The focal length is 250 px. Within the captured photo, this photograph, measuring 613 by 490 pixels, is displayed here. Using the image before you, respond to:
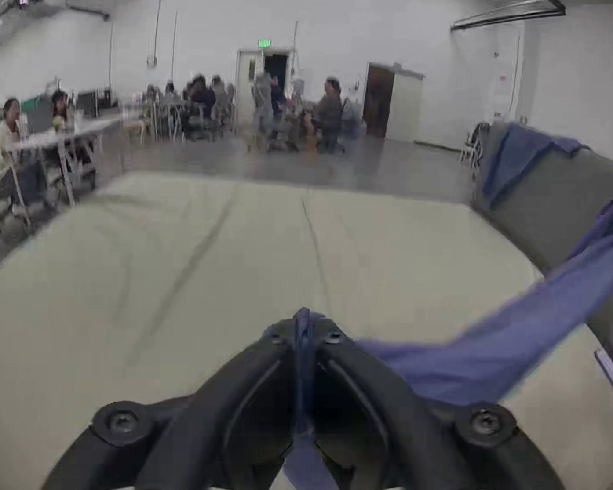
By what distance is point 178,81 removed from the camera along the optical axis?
17.644ft

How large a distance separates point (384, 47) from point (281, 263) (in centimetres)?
717.1

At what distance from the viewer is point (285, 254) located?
0.726 meters

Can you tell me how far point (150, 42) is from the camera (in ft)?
15.094

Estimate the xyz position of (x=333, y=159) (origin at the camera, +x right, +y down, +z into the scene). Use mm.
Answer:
(434, -1361, 3839)

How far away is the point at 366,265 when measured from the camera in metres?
0.722

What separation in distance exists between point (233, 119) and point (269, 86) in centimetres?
252.6

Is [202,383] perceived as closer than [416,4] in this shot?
Yes

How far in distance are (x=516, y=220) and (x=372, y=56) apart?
6584 millimetres

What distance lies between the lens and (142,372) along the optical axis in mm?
367

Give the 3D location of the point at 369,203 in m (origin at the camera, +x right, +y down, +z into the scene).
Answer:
(0.289, -0.184, 1.108)

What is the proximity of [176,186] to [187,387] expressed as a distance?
92.8cm

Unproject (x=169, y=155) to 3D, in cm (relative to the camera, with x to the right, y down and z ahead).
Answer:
(-210.5, -132.5, 329.7)

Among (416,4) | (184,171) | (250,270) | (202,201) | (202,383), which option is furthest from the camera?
(416,4)

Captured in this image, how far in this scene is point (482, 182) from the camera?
105.5 centimetres

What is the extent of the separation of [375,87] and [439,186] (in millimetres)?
4112

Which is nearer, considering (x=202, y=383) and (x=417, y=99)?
(x=202, y=383)

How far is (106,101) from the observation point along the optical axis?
17.080 ft

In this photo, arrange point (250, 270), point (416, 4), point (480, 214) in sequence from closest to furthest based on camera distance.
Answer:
point (250, 270) < point (480, 214) < point (416, 4)

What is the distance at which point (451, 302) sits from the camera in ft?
1.990

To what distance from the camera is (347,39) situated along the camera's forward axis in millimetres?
4968

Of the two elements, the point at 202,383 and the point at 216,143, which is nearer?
the point at 202,383

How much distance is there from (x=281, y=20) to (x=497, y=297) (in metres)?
7.240
